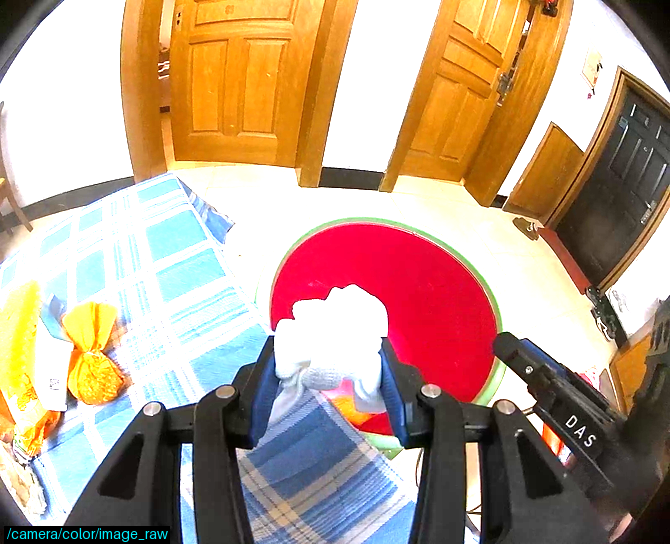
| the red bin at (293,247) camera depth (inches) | 9 |
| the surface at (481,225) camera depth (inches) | 58 |
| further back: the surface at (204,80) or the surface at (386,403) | surface at (204,80) |
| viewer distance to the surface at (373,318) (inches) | 5 |
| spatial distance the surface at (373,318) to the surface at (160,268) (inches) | 7 |
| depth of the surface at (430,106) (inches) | 49 |
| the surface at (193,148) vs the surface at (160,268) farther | surface at (193,148) |
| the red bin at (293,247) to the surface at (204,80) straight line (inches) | 54 |
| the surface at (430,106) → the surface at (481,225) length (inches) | 33 |
